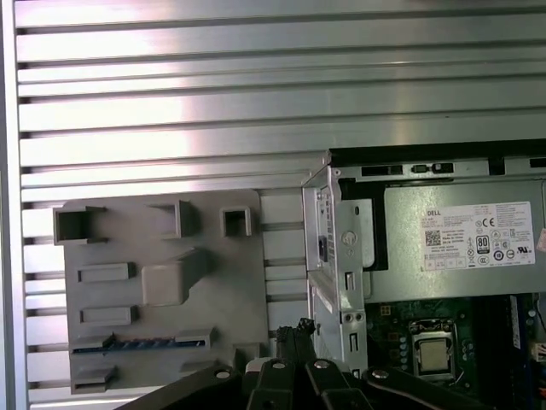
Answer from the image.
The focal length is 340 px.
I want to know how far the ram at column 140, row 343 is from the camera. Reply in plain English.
The ram at column 140, row 343 is at a depth of 14.0 inches.
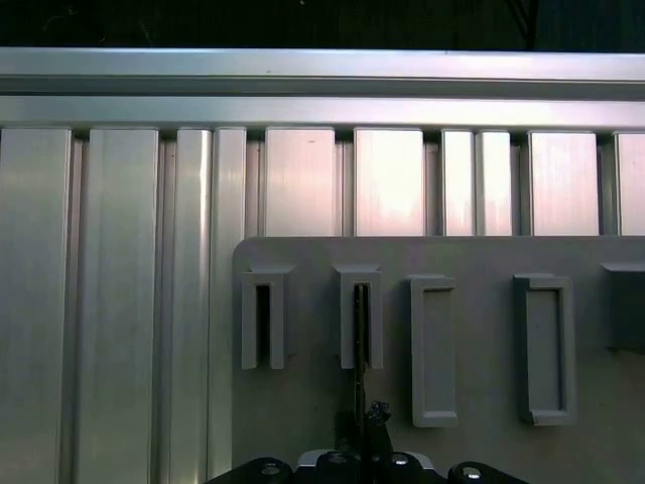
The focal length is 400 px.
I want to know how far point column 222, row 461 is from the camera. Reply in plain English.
Point column 222, row 461 is at a depth of 6.7 inches.
